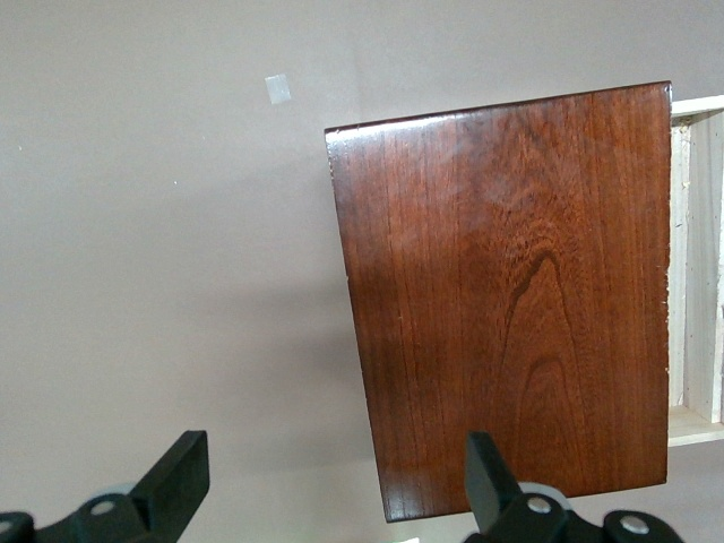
(1) Given the gripper's current pointing direction, how far ahead of the fingertips is the drawer tray located at (x=695, y=260)? Reply in plain English.
Solution: Counting only the direction the gripper points, the drawer tray located at (x=695, y=260) is ahead of the jaw tips by 26.7cm.
(2) From the jaws, how far left or right is the drawer tray located at (x=695, y=260)? Reply in plain English.
Solution: The lateral move that lines the hand up with the drawer tray located at (x=695, y=260) is 33.2cm to the right.
(3) For the drawer tray located at (x=695, y=260), give the up-or-down offset from the gripper's boresight in the wrist image. Reply in plain English.
Solution: The up/down move of the end effector in its own frame that lines it up with the drawer tray located at (x=695, y=260) is 5.4cm up.
